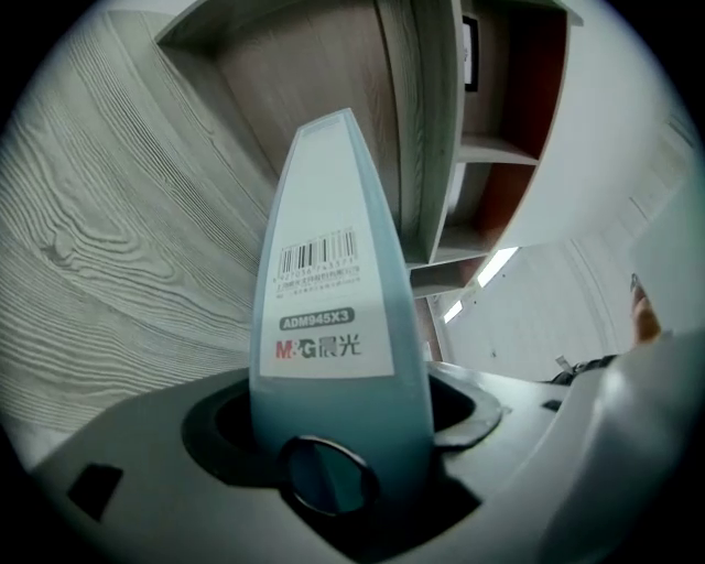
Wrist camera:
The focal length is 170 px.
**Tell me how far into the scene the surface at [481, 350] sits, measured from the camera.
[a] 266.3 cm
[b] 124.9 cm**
a

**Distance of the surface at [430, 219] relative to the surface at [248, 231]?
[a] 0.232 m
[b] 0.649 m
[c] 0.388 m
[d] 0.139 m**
c

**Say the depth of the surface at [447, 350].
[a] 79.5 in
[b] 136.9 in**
b

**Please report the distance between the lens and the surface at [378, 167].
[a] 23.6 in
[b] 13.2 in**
b

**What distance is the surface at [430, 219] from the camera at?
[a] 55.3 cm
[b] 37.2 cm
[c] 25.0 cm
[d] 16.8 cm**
b

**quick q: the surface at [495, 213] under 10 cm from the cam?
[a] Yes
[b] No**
b

